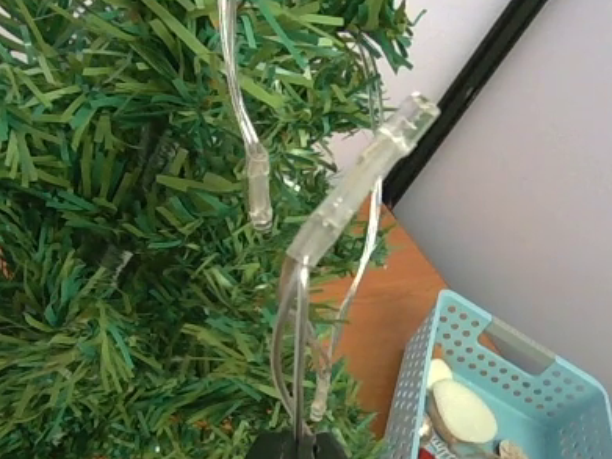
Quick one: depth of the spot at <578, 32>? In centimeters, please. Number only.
78.1

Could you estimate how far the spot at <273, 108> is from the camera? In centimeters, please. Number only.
13.3

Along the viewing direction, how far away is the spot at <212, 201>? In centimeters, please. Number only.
14.8

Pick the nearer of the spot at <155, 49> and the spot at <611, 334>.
spot at <155, 49>

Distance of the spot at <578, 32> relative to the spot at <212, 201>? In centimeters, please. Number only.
76.9

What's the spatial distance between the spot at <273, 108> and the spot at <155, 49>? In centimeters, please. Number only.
3.0

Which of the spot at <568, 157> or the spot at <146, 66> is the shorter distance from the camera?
spot at <146, 66>

